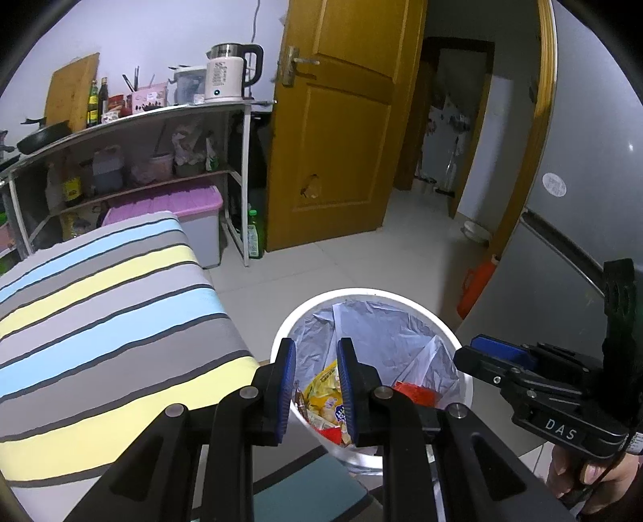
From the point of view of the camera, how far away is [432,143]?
2544 mm

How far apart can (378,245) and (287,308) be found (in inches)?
30.47

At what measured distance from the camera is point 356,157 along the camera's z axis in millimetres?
1171

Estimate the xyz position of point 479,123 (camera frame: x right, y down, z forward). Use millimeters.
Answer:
(1457, -1436, 1548)

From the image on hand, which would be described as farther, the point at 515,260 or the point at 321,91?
the point at 321,91

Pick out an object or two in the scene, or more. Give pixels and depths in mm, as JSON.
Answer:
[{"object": "liner", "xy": [386, 333], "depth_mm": 371}]

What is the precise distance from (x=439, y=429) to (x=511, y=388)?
0.270 feet

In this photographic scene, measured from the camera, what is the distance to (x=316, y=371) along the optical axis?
395mm

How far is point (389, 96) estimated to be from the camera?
1.01m

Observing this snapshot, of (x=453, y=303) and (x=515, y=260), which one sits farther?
(x=453, y=303)

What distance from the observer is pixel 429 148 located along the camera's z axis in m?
2.57

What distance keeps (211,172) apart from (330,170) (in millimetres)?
579

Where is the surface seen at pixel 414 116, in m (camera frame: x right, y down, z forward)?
(1.054, -1.816, 2.136)

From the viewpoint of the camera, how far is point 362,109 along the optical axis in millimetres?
994

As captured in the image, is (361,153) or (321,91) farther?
(361,153)

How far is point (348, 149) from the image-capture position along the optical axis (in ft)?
3.65

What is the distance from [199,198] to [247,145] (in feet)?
1.05

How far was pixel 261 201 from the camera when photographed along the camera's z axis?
1.12 metres
